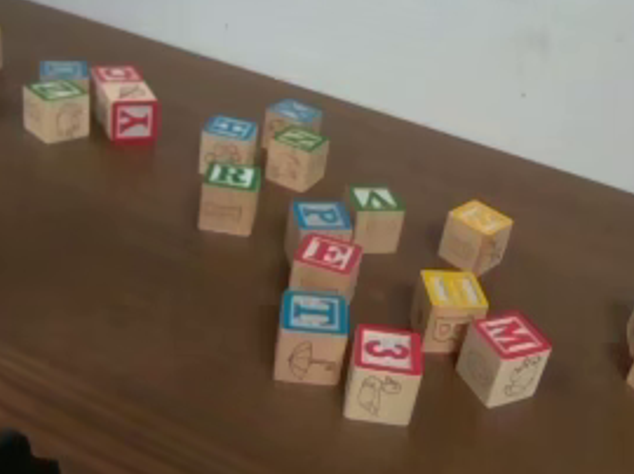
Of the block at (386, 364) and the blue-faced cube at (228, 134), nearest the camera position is the block.
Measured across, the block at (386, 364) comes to 3 cm.
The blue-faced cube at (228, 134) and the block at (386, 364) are 22 cm apart.
